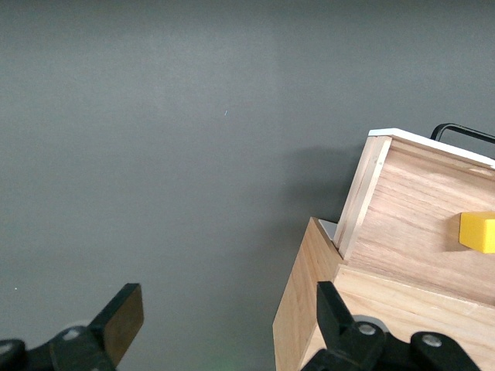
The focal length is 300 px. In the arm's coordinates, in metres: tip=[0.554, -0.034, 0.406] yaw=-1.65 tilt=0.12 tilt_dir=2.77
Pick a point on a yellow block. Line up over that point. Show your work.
Yellow block: at (476, 235)
Spot straight below the gripper: (251, 178)
Error right in the picture ≈ 0.321 m
Error up in the picture ≈ -0.059 m
Picture right, in the arm's axes = (cos(yaw), sin(yaw)) = (cos(-1.65), sin(-1.65)) = (-0.079, -0.997)
Picture up, in the arm's axes = (-sin(yaw), cos(yaw)) = (0.997, -0.079)
Move = error right × picture right + error up × picture up = 0.321 × (-0.079, -0.997) + (-0.059) × (0.997, -0.079) = (-0.084, -0.315) m
Goal = tip + move = (0.554, -0.034) + (-0.084, -0.315) = (0.470, -0.349) m
Length of the move = √((-0.084)² + (-0.315)²) = 0.326 m
Already lined up (within 0.02 m)? 0.326 ≥ 0.02, so no
